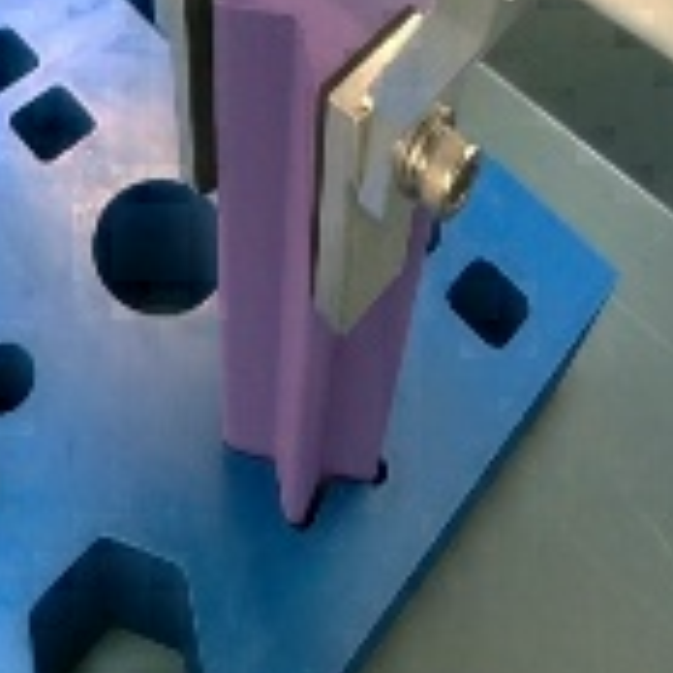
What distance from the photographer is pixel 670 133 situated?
0.348 metres

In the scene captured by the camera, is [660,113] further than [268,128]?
Yes

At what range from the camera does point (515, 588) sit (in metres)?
0.260

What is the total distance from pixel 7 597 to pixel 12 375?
58mm

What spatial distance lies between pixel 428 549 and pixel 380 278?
0.271ft

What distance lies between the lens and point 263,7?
0.130 metres

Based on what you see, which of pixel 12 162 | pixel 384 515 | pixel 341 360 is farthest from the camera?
pixel 12 162

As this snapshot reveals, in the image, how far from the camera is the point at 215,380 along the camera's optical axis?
0.705 ft

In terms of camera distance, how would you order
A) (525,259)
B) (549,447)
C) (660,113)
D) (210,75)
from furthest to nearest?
1. (660,113)
2. (549,447)
3. (525,259)
4. (210,75)

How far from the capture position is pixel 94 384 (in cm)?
20.8

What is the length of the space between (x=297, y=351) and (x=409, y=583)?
6.4 cm

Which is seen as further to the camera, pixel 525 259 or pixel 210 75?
pixel 525 259

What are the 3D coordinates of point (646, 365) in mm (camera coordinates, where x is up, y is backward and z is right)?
(-9, -315, 122)

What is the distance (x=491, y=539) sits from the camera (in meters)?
0.267

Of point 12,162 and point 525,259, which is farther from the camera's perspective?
point 525,259

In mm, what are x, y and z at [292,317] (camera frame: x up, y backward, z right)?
(3, -169, -10)

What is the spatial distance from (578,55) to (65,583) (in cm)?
28.7

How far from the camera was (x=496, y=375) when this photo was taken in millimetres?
236

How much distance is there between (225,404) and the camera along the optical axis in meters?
0.196

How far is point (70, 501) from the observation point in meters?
0.191

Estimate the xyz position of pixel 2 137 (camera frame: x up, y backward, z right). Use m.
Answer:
(0.050, -0.243, -0.112)

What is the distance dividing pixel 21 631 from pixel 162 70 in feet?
0.520

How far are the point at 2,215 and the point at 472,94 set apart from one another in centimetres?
23.0
